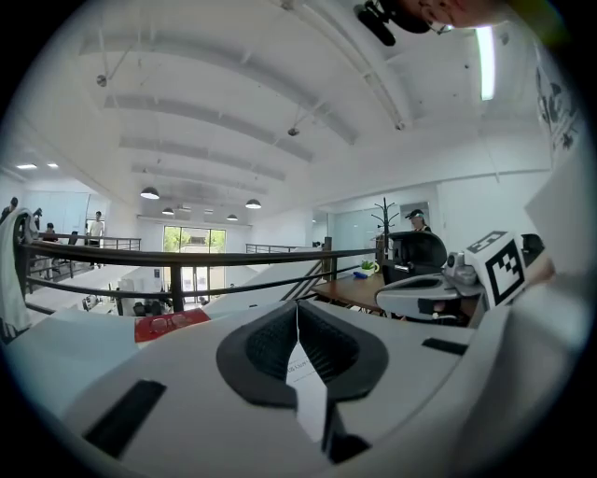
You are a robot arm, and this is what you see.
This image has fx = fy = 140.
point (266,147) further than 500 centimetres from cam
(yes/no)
No
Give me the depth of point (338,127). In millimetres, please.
2537 millimetres
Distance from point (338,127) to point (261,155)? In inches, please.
91 inches
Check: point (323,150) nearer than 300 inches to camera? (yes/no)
Yes
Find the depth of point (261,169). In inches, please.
175 inches
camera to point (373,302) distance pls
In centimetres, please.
76 centimetres
